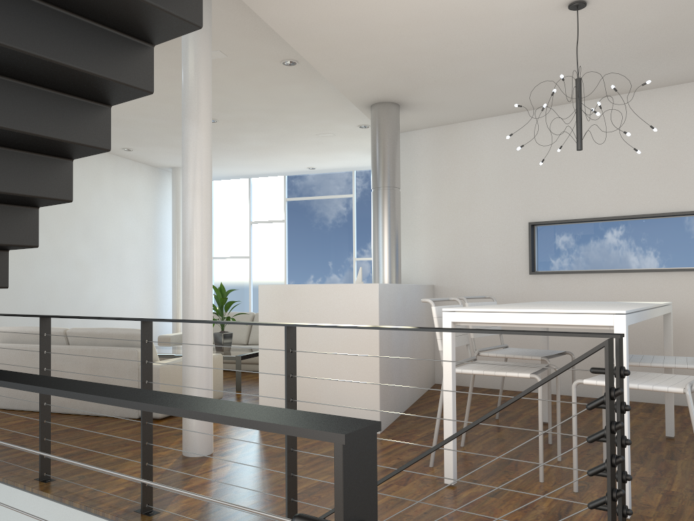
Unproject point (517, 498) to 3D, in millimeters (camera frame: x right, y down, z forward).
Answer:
(658, 856, 2320)

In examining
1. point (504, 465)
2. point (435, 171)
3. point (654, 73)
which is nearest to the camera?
point (504, 465)

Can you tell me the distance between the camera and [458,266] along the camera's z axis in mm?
5027

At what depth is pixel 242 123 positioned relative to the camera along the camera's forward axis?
5.76 m

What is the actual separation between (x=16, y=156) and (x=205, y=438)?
154 cm

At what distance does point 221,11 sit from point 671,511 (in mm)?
3277

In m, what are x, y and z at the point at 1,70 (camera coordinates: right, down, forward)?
(-1.06, -0.63, 1.85)

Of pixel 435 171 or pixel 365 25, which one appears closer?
pixel 365 25

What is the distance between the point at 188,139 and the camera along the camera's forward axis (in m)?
2.97

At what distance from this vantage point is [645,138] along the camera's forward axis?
13.9ft

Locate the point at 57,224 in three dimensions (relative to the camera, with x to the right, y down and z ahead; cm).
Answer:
(-298, -54, 620)

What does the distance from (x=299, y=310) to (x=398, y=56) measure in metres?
1.63

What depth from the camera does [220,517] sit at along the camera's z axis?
2.14 meters

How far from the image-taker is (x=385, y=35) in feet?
10.8

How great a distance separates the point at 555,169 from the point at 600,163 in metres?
0.32

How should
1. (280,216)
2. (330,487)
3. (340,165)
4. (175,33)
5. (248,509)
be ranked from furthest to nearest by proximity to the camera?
(280,216) > (340,165) > (330,487) > (175,33) > (248,509)

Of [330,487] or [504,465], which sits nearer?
[330,487]

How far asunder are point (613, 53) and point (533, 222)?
1.43m

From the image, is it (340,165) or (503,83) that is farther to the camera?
(340,165)

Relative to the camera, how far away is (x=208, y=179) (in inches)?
118

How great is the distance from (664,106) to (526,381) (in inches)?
87.3

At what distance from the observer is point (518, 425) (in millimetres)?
3560

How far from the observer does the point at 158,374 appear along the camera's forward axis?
12.3 ft
